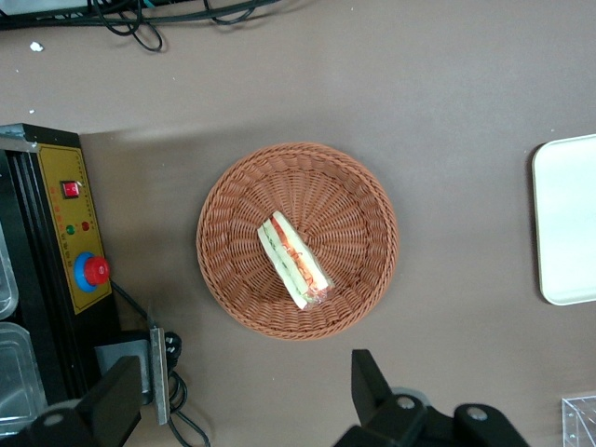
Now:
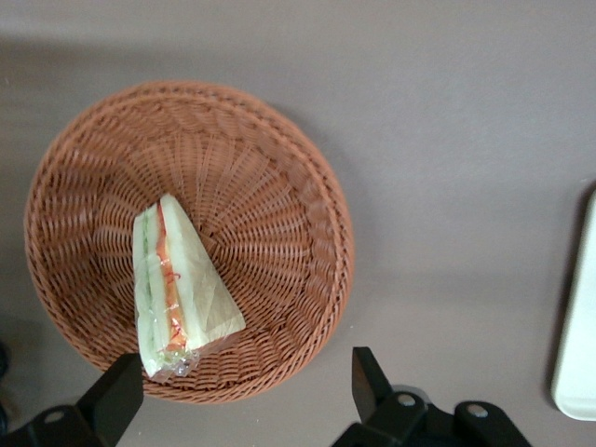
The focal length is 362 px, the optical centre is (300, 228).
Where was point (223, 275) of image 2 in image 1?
[316, 255]
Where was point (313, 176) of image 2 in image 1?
[364, 181]
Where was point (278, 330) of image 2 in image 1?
[356, 283]
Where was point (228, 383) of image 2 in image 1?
[333, 321]
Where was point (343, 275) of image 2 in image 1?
[392, 236]
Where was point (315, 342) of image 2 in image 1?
[383, 282]
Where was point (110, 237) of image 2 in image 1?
[240, 246]
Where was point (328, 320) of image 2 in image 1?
[388, 267]
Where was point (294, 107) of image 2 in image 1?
[339, 144]
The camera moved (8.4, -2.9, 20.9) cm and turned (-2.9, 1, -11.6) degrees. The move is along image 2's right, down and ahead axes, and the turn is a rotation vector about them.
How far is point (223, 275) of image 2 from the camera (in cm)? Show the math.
Same point in image 1: (316, 255)
Lens distortion: small
Corrected for the turn = (316, 255) rotated by (2.9, -1, 11.6) degrees = (306, 239)
Parallax in x = 306 - 223 = 83 px
Pixels from centre = 306 - 300 = 6 px
Depth = (focal length * move right - pixels from centre * move ahead) / parallax = (362 * 8.4 - 6 * 20.9) / 83 = (3040.8 - 125.4) / 83 = 2915.4 / 83 = 35.1 cm
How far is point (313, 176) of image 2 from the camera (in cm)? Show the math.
Same point in image 1: (364, 181)
Lens distortion: small
Corrected for the turn = (364, 181) rotated by (2.9, -1, 11.6) degrees = (368, 176)
Parallax in x = 368 - 313 = 55 px
Pixels from centre = 368 - 300 = 68 px
Depth = (focal length * move right - pixels from centre * move ahead) / parallax = (362 * 8.4 - 68 * 20.9) / 55 = (3040.8 - 1421.2) / 55 = 1619.6 / 55 = 29.4 cm
